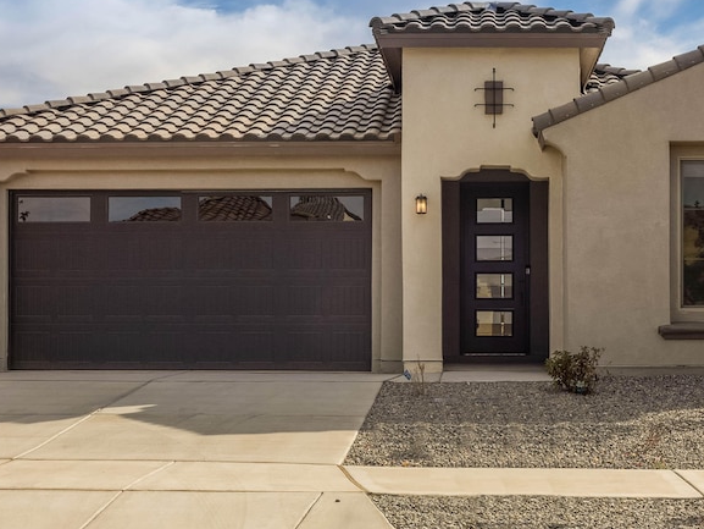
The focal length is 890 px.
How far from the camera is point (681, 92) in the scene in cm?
1118

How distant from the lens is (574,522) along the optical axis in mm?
5847

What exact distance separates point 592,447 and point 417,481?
1955 mm

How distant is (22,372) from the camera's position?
1336 cm

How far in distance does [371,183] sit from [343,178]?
42 cm

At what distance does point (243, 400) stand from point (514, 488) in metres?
4.54

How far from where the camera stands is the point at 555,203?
1206 cm

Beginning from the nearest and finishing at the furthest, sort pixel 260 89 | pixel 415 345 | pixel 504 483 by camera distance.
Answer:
pixel 504 483
pixel 415 345
pixel 260 89

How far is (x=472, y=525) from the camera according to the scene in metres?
5.86

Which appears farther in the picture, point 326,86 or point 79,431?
point 326,86

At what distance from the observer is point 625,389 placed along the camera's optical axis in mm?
10338

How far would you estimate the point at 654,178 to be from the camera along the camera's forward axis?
11143 millimetres

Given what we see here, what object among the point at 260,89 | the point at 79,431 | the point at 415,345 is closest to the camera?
the point at 79,431

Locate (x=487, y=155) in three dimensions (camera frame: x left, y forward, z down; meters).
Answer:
(-1.85, 12.11, -1.49)

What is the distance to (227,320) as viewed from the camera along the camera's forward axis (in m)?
13.1

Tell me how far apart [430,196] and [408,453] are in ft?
16.2

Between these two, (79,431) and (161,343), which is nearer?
(79,431)

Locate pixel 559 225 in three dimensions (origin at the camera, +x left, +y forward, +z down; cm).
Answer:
(-283, 1198, -54)

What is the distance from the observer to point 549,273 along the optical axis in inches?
481

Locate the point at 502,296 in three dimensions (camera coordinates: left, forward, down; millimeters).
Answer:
(-2310, 13571, 486)

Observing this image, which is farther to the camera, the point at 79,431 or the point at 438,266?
the point at 438,266

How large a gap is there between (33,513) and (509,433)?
432 cm

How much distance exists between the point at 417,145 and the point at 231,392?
163 inches
